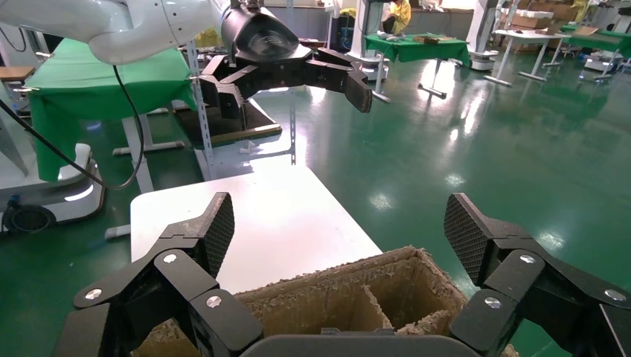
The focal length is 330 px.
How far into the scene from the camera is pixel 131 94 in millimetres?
1283

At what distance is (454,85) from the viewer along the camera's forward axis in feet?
14.90

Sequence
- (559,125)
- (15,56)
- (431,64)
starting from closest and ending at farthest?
(15,56)
(559,125)
(431,64)

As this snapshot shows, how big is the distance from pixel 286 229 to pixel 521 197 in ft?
6.74

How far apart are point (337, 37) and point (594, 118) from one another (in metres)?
3.94

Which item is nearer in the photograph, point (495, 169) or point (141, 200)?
point (141, 200)

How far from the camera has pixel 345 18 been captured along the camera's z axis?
218.53 inches

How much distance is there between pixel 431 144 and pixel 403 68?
278.1 cm

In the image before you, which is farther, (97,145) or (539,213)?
(97,145)

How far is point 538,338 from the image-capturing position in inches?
54.74

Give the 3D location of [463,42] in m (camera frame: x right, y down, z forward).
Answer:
(1.717, -1.641, 3.791)

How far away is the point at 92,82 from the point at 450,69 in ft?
17.33

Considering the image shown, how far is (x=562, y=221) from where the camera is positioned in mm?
2072

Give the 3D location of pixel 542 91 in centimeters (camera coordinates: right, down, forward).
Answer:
(307.8, -124.2, 441.7)

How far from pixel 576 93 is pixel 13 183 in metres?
5.93

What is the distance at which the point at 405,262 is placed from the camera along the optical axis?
46.2cm

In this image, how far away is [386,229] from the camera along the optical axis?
1981 mm

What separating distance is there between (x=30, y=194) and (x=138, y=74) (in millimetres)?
916

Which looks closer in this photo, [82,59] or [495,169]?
[82,59]

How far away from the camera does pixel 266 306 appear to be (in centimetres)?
40.2

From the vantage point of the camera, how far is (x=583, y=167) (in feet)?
8.72

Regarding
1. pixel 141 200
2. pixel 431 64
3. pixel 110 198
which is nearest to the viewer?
pixel 141 200

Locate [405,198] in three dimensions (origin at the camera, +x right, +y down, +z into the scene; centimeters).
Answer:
(60.3, 11.1, 224.6)
